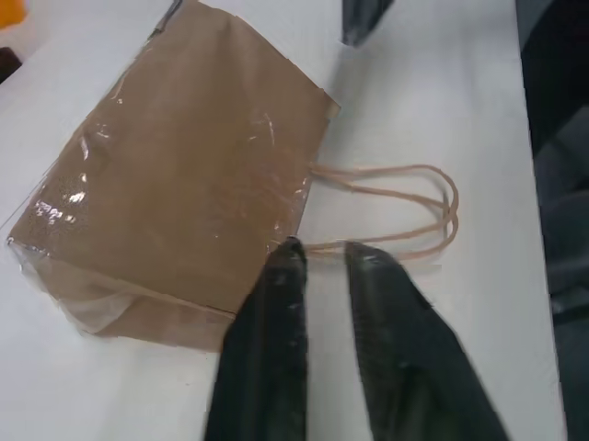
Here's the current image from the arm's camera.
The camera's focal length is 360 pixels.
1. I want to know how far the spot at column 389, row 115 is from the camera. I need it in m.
0.286
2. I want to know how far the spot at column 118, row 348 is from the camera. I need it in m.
0.215
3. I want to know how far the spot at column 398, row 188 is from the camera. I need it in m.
0.241
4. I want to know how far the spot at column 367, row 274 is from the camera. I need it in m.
0.078
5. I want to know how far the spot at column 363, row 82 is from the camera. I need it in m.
0.314
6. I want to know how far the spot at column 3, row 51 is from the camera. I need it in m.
0.416
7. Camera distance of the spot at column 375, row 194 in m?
0.241
